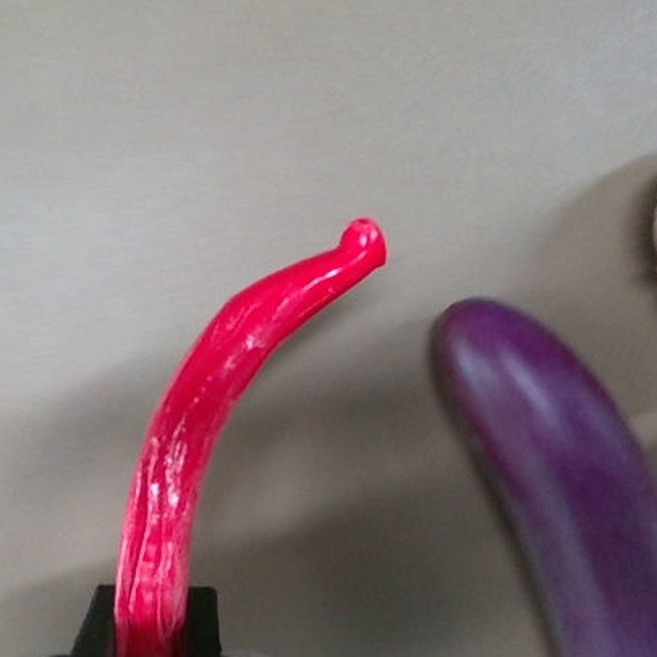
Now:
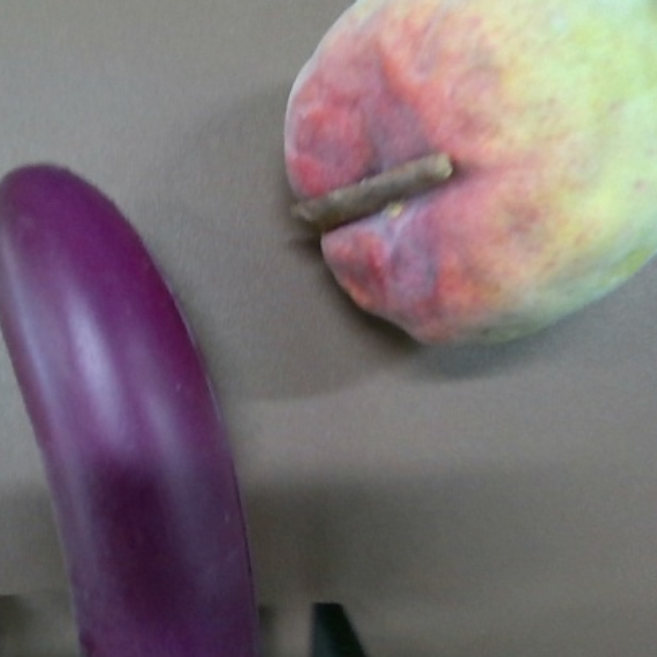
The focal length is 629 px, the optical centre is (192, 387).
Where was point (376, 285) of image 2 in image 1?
out of view
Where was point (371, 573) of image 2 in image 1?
out of view
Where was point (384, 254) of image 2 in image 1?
out of view
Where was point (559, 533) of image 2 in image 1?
out of view
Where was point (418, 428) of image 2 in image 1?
out of view
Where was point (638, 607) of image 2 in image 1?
out of view
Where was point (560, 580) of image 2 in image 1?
out of view
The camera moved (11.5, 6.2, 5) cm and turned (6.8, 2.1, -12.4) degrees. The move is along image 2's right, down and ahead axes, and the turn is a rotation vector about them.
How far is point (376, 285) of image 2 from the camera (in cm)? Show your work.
Same point in image 1: out of view, so can't triangulate
Depth ~ 13.1 cm
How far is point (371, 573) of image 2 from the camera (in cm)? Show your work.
Same point in image 1: out of view, so can't triangulate
Depth ~ 15.9 cm
